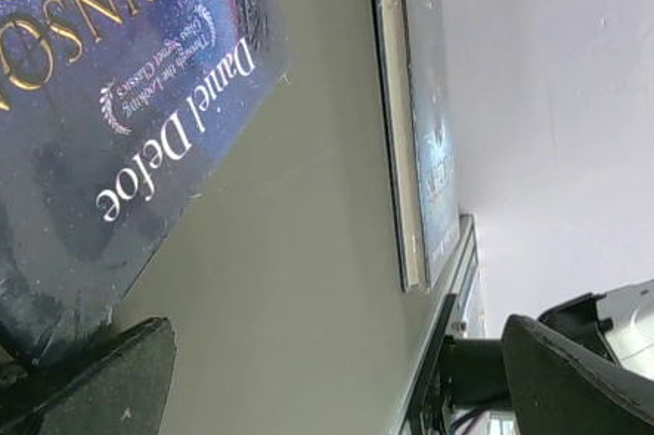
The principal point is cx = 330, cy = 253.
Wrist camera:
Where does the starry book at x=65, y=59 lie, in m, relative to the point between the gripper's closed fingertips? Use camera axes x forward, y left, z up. (-0.038, 0.053, 0.057)
